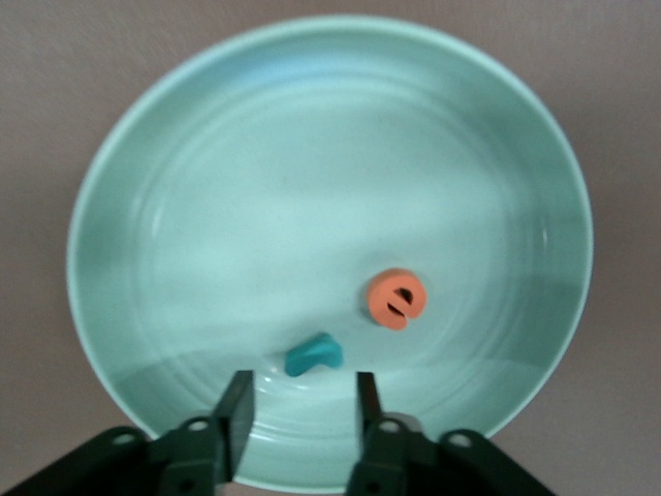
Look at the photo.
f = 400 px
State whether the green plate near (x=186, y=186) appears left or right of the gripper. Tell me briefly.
The lateral correction needed for the green plate near (x=186, y=186) is to the left.
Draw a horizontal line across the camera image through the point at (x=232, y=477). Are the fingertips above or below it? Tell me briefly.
In the camera image, the fingertips are above the point at (x=232, y=477).
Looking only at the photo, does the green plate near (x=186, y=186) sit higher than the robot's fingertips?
Yes.
